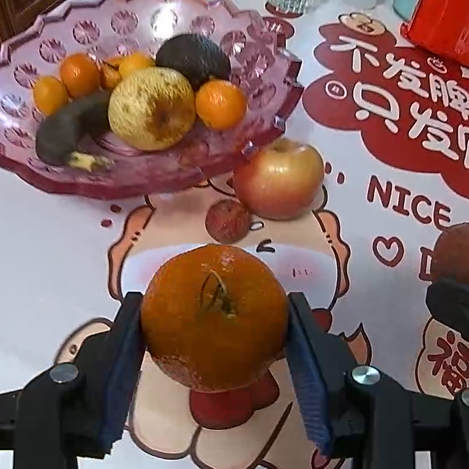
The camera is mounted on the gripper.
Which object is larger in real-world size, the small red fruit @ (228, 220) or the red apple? The red apple.
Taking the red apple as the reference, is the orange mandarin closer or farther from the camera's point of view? Closer.
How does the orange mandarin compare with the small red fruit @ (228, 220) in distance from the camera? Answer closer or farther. Closer.
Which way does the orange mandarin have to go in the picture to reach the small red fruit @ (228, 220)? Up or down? Up.
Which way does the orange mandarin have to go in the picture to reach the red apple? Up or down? Up.
